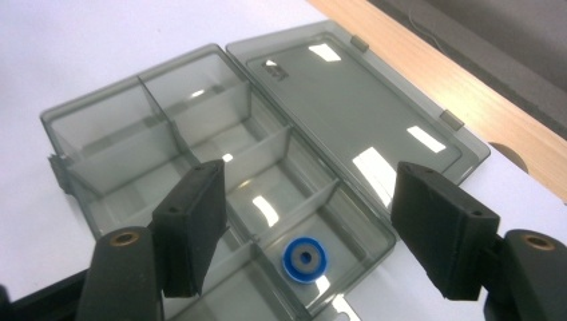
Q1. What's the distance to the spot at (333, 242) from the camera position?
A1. 7.8 inches

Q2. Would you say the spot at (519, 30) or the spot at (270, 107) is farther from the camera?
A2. The spot at (519, 30)

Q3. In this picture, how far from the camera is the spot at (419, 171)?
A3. 3.5 inches

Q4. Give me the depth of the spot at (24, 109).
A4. 9.1 inches

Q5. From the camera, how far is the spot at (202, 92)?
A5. 9.9 inches

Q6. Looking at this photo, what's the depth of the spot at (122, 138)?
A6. 8.8 inches

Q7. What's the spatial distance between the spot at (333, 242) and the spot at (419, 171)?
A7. 4.8 inches

